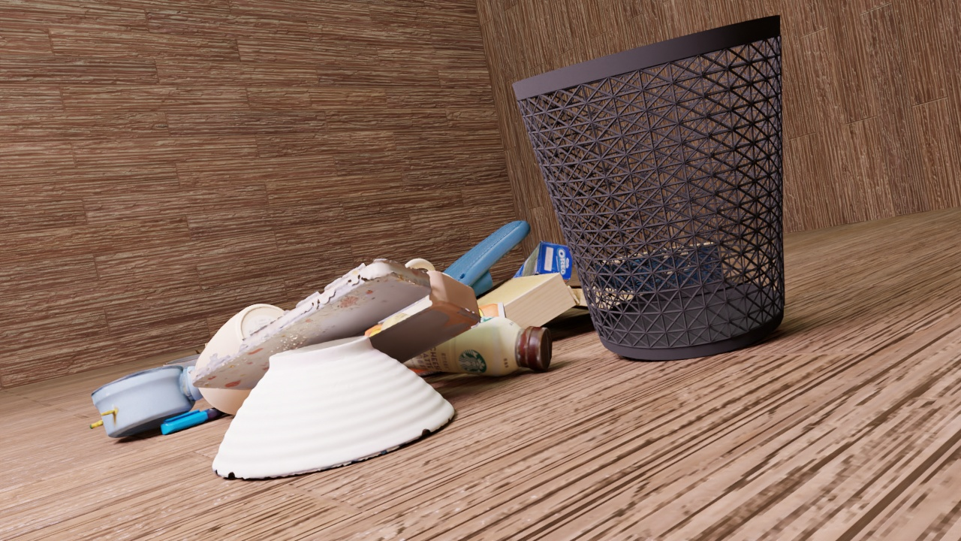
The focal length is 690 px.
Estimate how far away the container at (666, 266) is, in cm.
111.5
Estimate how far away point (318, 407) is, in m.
0.48
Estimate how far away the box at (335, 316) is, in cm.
58.6
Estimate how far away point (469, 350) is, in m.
0.63
